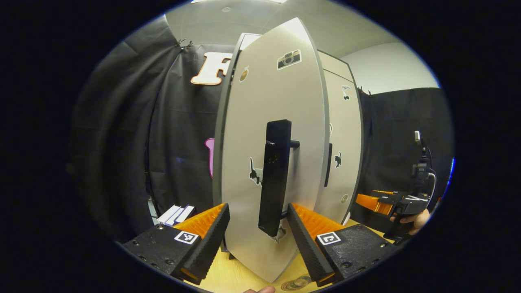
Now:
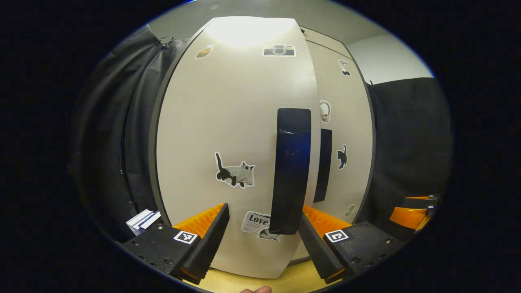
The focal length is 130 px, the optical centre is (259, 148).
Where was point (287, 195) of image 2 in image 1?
moved
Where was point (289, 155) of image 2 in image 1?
moved
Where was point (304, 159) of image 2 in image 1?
moved
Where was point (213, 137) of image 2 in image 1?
hidden
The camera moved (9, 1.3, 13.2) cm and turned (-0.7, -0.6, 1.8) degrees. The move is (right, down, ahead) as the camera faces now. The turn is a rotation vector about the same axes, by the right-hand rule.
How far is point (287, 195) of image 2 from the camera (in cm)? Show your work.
Match in image 1: it moved, so can't triangulate
Estimated depth: about 11.2 cm
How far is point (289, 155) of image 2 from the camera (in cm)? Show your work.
Match in image 1: it moved, so can't triangulate
Estimated depth: about 11.2 cm
